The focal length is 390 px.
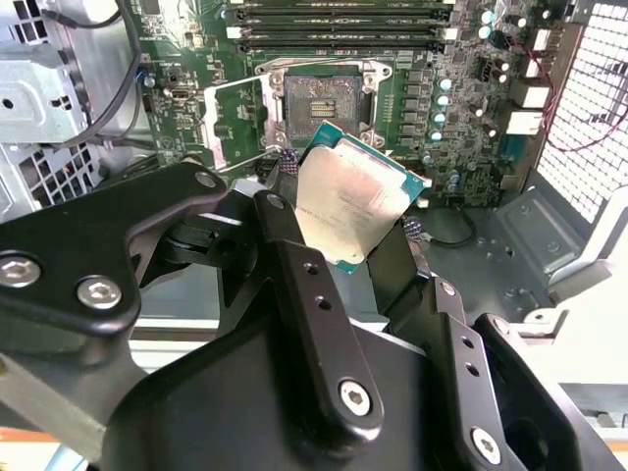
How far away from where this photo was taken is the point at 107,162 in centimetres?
35.9

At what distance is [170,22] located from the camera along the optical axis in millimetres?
276

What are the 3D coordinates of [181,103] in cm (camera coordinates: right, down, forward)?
(-10.4, -10.3, 30.8)

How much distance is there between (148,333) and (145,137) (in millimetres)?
183

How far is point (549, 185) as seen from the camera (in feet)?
0.909

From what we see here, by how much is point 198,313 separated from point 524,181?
265 mm

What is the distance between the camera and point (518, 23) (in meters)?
0.262

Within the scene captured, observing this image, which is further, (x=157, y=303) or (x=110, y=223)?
(x=157, y=303)

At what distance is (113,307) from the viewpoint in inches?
2.40

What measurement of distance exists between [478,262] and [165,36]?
0.287 meters

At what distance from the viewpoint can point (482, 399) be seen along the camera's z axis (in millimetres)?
77

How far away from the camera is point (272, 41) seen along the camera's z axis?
0.279m

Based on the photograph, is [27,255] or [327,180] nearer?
[27,255]

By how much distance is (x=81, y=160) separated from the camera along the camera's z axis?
1.092ft

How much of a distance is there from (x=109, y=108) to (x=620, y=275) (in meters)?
0.328

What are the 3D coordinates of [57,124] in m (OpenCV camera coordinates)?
(-0.156, -0.067, 0.236)

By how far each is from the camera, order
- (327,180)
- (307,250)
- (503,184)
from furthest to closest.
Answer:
1. (503,184)
2. (327,180)
3. (307,250)

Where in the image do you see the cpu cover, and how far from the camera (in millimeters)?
(235,122), 317 millimeters
